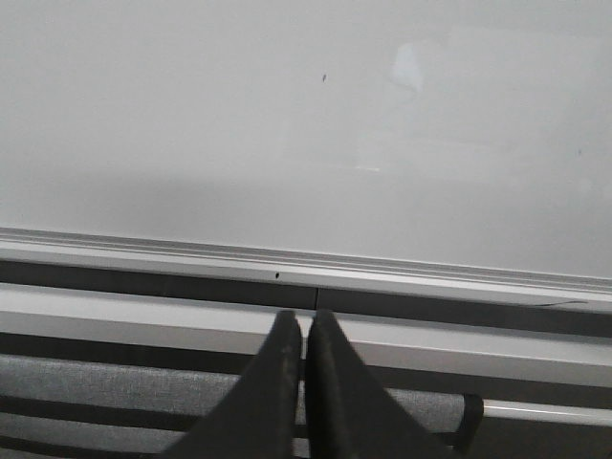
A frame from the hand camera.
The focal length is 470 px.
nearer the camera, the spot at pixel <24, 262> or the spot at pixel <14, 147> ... The spot at pixel <14, 147>.
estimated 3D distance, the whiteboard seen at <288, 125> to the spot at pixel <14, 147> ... 0.147 meters.
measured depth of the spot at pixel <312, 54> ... 0.200 meters.
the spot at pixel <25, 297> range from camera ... 0.281 meters.
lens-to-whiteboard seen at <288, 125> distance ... 0.221 meters.
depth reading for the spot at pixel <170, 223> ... 0.264 meters.
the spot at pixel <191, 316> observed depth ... 0.289 meters.
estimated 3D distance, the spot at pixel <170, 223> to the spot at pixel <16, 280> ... 0.116 meters.
